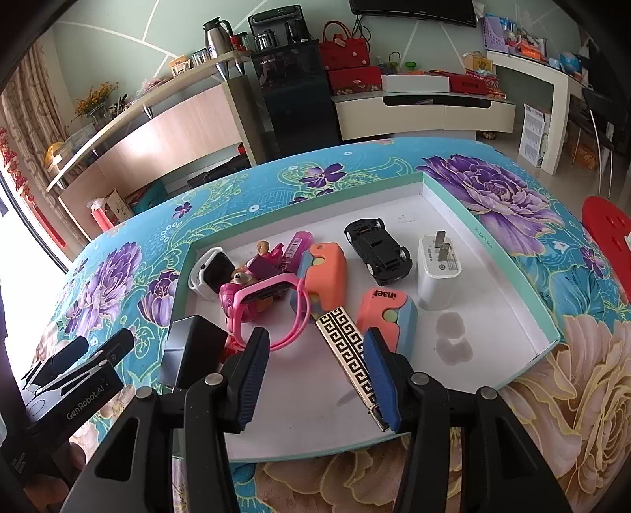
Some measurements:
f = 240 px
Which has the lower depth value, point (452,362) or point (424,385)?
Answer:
point (424,385)
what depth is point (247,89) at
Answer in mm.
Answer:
980 mm
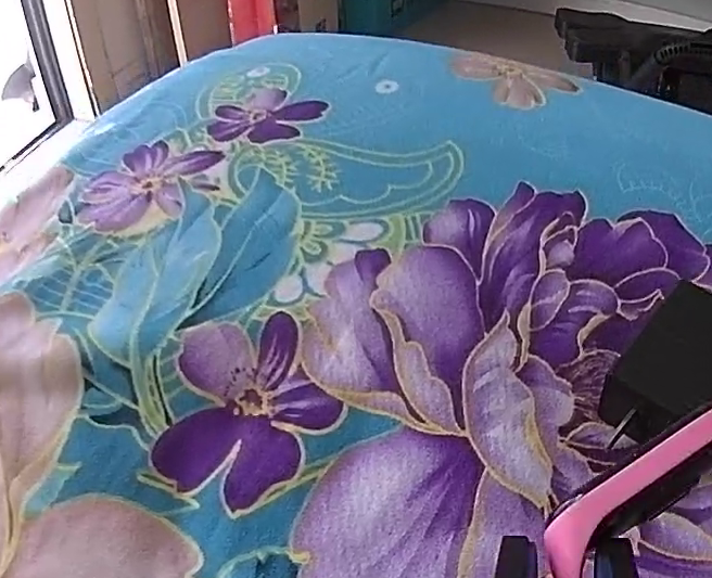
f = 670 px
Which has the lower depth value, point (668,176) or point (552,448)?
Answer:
point (552,448)
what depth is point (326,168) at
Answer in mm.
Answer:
320 mm
